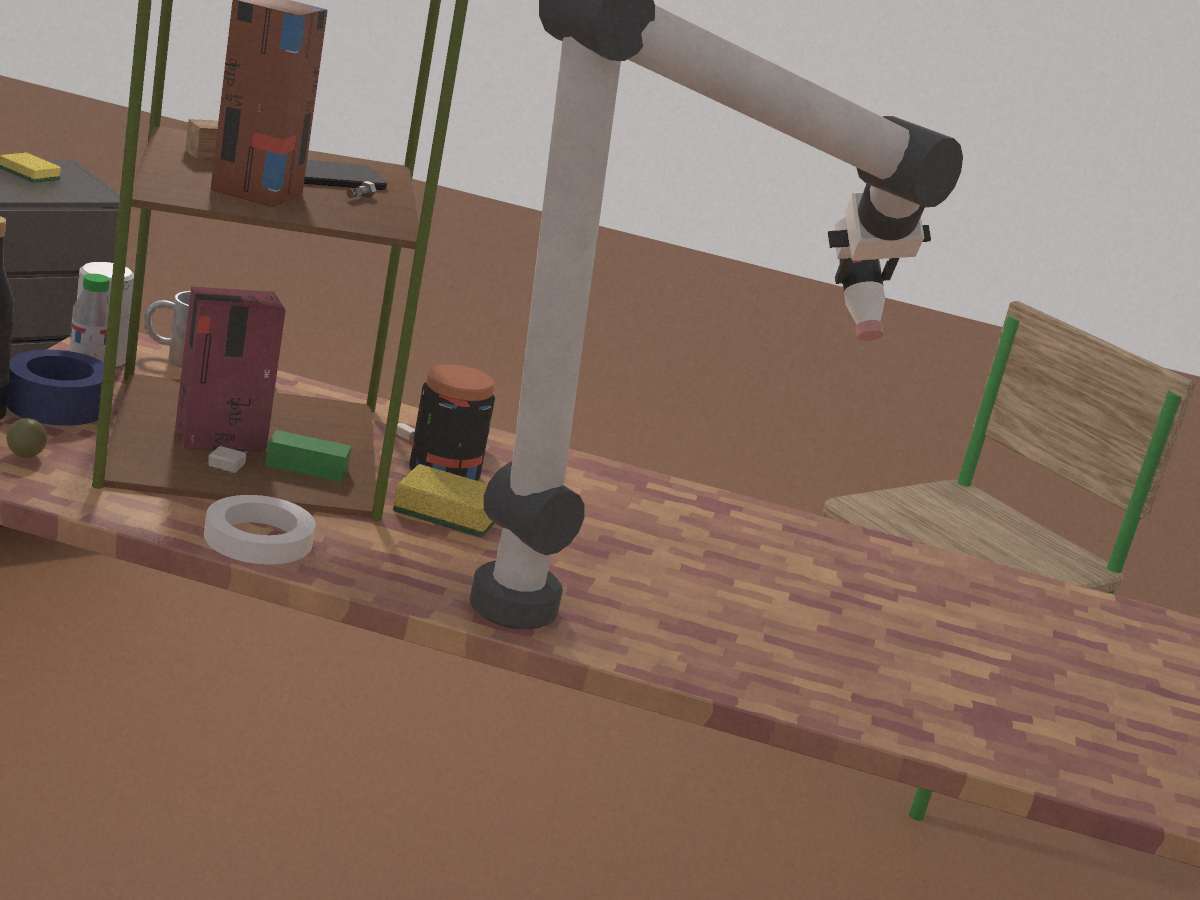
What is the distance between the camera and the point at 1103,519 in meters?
4.783

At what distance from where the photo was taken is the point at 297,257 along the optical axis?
18.073ft

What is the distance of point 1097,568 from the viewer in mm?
3230

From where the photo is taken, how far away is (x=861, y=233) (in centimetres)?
180.3

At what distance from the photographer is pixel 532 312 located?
164.4 cm

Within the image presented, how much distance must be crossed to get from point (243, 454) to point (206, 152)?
34.1 cm

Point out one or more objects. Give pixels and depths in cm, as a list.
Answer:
- bolt [362,190]: 190.5 cm

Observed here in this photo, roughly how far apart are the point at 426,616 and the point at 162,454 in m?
0.414

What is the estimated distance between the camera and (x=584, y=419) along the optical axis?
15.412ft

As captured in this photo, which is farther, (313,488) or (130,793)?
(130,793)

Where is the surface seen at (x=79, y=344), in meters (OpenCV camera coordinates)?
(-0.628, -0.127, 2.078)

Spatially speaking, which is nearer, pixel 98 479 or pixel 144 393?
pixel 98 479

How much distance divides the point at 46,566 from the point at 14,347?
43.3 centimetres

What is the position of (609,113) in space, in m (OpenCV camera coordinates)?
(0.009, -0.304, 1.554)

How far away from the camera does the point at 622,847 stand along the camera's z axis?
9.523 feet

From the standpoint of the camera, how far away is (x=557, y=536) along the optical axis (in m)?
1.730

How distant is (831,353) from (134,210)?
233.5 cm

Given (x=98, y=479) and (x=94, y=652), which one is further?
(x=94, y=652)
